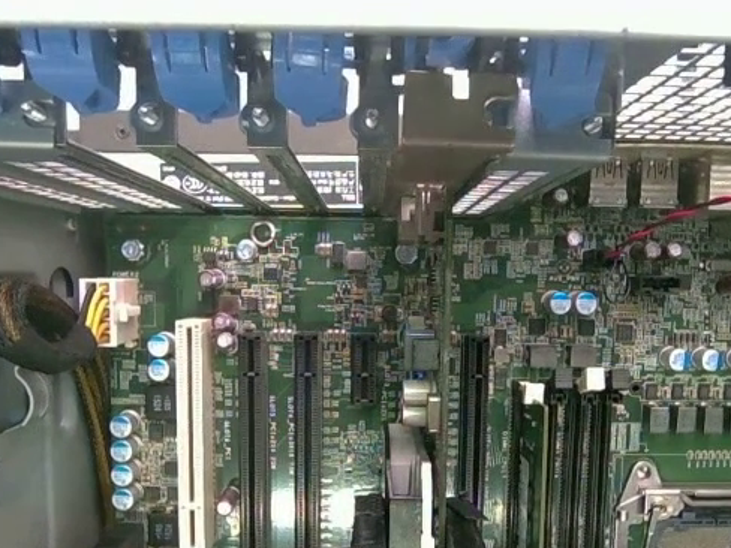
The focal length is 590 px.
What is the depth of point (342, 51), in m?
0.10
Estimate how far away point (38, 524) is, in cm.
18.7
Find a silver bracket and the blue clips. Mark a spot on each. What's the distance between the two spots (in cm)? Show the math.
Silver bracket: pixel (432, 114), depth ≈ 10.6 cm
Blue clips: pixel (193, 69), depth ≈ 9.3 cm
Difference across the image ≈ 3.9 cm
Depth difference = 10.6 - 9.3 = 1.3 cm
Distance = √(difference across the image² + depth difference²) = √(3.9² + 1.3²) = 4.1 cm
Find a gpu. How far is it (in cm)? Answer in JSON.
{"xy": [412, 488], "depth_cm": 13.8}
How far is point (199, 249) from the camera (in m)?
0.22
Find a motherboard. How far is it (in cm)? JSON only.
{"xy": [626, 309], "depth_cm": 22.1}
